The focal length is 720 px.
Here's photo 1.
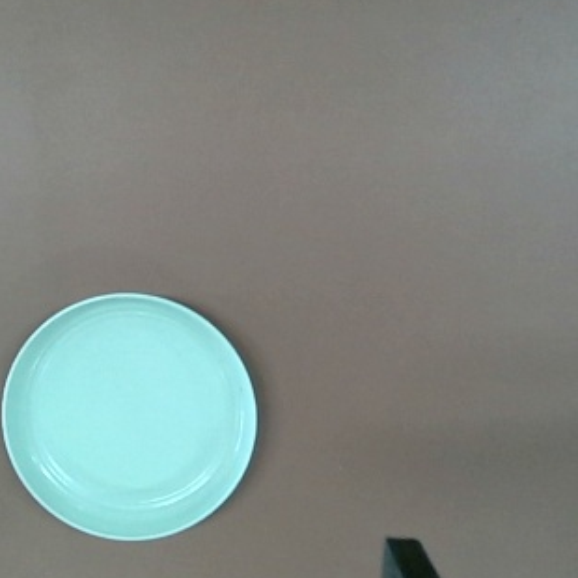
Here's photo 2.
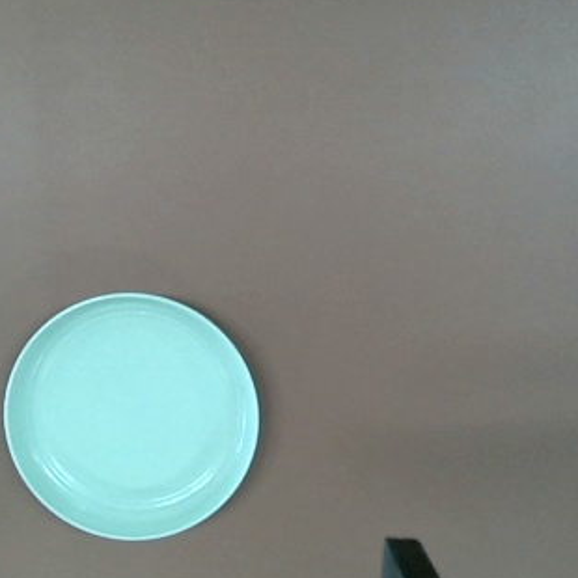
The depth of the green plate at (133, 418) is 23 inches.
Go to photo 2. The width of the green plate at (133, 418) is 8 inches.
